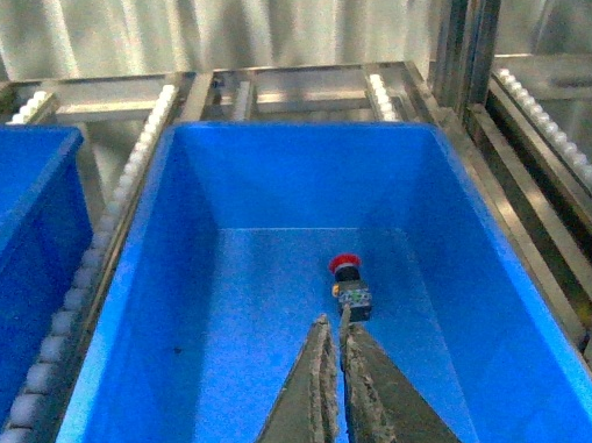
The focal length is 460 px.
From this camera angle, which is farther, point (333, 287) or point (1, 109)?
point (1, 109)

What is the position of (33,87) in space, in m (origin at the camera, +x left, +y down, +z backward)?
(0.582, -0.296, -1.029)

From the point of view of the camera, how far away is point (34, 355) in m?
0.51

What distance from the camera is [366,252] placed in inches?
25.56

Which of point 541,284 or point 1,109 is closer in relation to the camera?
point 541,284

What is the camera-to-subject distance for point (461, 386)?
1.525 ft

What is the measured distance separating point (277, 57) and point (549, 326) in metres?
0.88

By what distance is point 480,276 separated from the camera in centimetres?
43.6

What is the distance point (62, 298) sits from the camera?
584 millimetres

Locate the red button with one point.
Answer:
(346, 278)

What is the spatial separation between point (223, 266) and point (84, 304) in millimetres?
180

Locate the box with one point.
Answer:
(299, 177)

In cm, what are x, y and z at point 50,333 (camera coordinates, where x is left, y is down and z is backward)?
(28.7, 13.1, -53.6)

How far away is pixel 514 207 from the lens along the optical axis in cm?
74.0

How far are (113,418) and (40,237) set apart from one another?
0.29m

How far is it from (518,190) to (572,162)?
0.13 meters

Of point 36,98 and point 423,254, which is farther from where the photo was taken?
point 36,98

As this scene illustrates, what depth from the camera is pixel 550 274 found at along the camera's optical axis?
1.927ft

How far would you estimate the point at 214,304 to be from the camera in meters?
0.58
